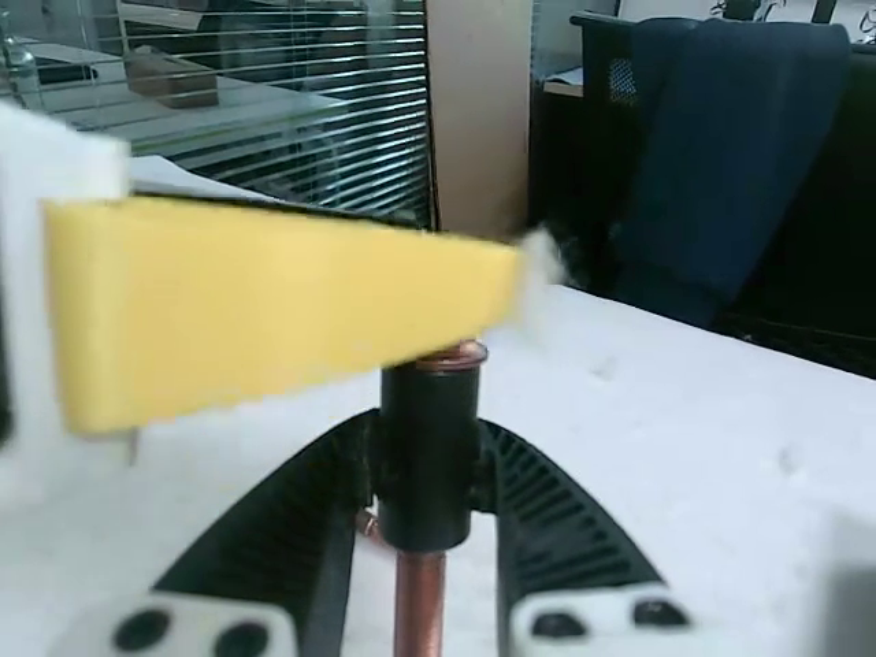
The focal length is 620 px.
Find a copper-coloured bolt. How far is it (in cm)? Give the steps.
Pixel: (420, 602)
Edge pixels: (394, 604), (443, 605)
Span in the image = sqrt((443 - 394)**2 + (605 - 604)**2) = 49 px
Actual span ~ 1.0 cm
Depth = focal length * actual span / span in the image = 620 * 1.0 / 49 = 12.7 cm
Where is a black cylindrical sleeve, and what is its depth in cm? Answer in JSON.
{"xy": [427, 412], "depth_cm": 11.8}
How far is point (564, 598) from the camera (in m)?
0.080
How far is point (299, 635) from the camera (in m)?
0.075
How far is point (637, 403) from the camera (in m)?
0.346
